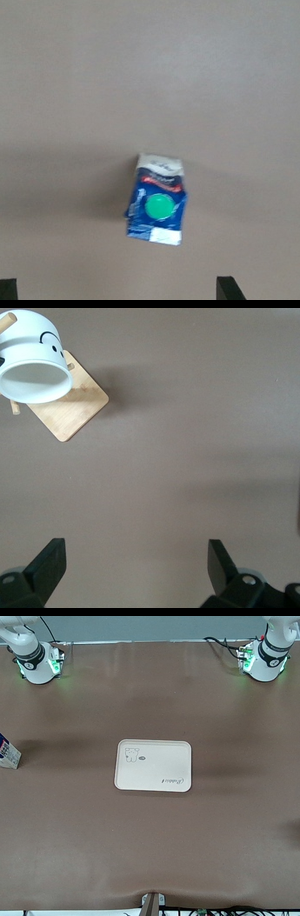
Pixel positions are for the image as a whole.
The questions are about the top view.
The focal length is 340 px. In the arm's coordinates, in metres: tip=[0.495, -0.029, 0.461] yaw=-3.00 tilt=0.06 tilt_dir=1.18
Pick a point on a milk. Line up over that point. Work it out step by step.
Milk: pixel (158, 202)
Where the gripper would land: (139, 150)
Error right in the image ≈ 0.027 m
Error up in the image ≈ -0.041 m
Image right, in the arm's axes = (cos(yaw), sin(yaw)) = (cos(-3.00), sin(-3.00)) = (-0.990, -0.141)
Image up, in the arm's axes = (-sin(yaw), cos(yaw)) = (0.141, -0.990)
Move = error right × image right + error up × image up = 0.027 × (-0.990, -0.141) + (-0.041) × (0.141, -0.990) = (-0.033, 0.037) m
Goal = tip + move = (0.495, -0.029) + (-0.033, 0.037) = (0.462, 0.008) m
Length of the move = √((-0.033)² + 0.037²) = 0.050 m
Lined up to begin with (within 0.02 m)? 0.050 ≥ 0.02, so no
